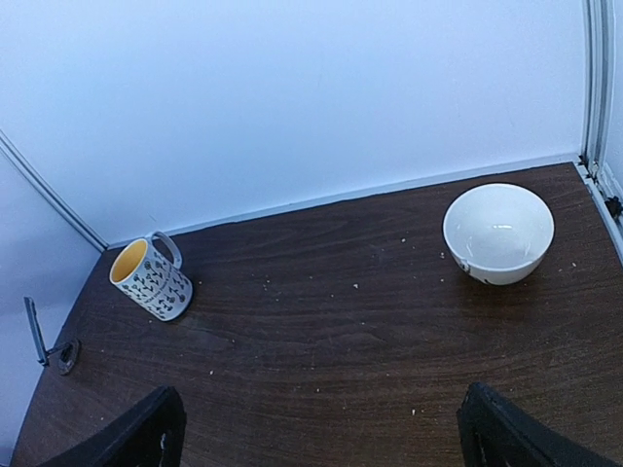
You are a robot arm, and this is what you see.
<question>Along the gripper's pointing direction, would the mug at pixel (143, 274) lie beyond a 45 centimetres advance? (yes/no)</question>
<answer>No.</answer>
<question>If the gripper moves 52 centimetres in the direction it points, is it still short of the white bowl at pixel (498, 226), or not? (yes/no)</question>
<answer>No.</answer>
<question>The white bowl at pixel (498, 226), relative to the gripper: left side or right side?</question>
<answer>Right.</answer>
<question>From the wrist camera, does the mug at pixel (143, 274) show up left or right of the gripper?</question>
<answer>Left.</answer>
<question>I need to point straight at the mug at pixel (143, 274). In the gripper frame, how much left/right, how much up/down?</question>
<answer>Left by 25.4 centimetres / down by 14.4 centimetres.</answer>
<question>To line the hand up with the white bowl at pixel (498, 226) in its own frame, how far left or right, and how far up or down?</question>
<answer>Right by 21.1 centimetres / down by 4.6 centimetres.</answer>
